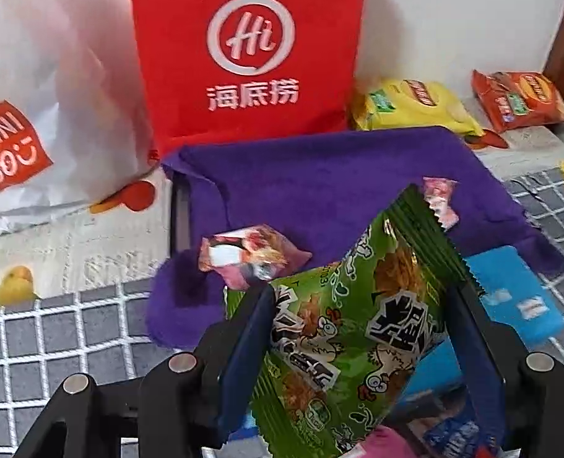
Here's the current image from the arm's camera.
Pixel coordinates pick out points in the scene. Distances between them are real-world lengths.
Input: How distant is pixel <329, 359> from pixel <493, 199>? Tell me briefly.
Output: Somewhere around 32.8 cm.
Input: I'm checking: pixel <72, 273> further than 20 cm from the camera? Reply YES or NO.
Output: YES
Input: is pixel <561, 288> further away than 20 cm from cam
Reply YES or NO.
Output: YES
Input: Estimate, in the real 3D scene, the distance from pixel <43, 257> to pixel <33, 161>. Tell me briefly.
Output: Best guess: 9.7 cm.
